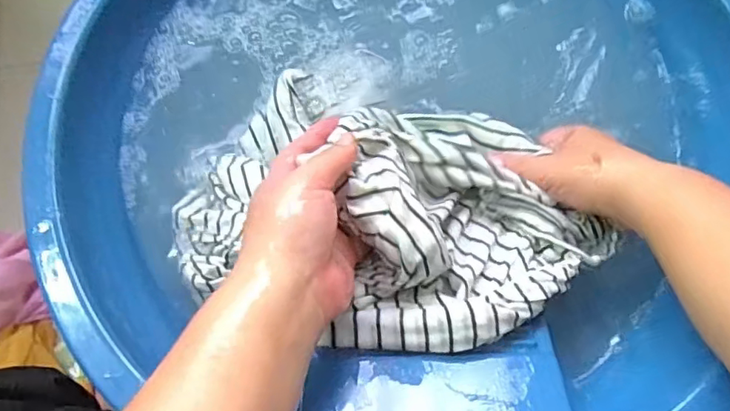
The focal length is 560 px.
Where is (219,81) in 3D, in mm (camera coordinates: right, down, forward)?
(-110, -94, 427)

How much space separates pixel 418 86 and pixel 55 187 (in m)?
0.26

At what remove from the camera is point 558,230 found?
37.9 cm

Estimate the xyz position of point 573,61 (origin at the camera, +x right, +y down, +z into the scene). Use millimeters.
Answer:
(164, -113, 438)

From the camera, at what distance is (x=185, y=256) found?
0.39 meters

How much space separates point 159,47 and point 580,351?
15.01 inches

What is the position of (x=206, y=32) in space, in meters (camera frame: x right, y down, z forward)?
(-0.121, -0.133, 0.434)

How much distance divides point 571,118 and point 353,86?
0.17 m

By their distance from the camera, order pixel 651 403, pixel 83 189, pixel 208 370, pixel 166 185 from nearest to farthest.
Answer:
pixel 208 370
pixel 651 403
pixel 83 189
pixel 166 185

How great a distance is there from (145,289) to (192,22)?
208 mm

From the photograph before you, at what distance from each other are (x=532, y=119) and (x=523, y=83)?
0.101ft

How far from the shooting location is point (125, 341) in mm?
325

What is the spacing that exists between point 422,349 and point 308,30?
256 millimetres

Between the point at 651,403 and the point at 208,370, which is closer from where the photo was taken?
the point at 208,370

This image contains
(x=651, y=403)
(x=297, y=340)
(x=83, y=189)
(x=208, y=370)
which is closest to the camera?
(x=208, y=370)

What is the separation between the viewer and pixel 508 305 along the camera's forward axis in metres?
0.33

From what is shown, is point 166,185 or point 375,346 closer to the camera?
point 375,346

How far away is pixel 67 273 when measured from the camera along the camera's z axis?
0.33 m

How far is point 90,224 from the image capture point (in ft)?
1.19

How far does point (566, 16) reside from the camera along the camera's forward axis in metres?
0.45

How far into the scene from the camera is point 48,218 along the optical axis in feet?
1.13

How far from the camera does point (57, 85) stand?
373mm

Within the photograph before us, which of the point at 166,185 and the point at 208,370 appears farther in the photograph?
the point at 166,185
